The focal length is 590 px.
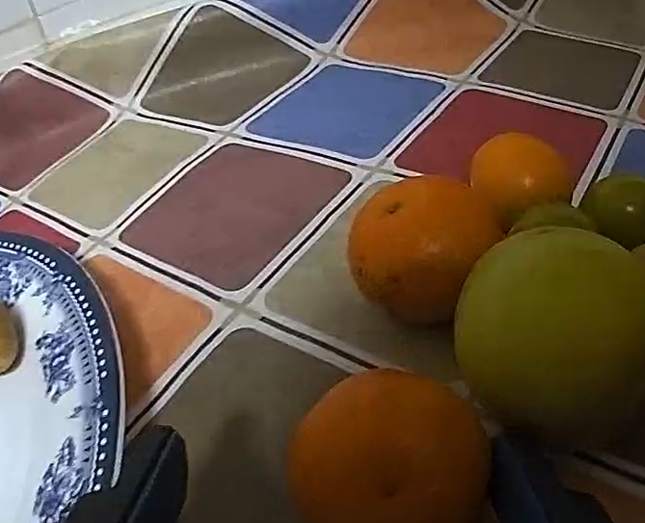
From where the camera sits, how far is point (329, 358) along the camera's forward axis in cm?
16.4

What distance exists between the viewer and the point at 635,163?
0.20 m

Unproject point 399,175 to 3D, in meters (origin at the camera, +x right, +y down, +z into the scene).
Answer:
(0.028, -0.032, 0.217)

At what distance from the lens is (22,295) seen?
19.1cm

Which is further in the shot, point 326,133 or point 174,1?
point 174,1

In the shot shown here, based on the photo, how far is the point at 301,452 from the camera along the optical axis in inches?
4.36

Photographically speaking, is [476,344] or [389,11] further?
[389,11]

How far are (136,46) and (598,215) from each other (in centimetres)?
23.8

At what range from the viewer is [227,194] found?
228 mm

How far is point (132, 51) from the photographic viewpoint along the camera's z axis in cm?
28.4

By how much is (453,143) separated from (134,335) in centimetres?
13.9

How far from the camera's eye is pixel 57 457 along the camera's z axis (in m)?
0.14

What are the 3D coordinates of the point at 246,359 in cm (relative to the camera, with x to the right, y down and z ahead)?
(-2.2, 2.8, 16.8)

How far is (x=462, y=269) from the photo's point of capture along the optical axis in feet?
0.47

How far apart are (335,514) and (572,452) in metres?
0.06

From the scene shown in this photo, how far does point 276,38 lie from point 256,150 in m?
0.08

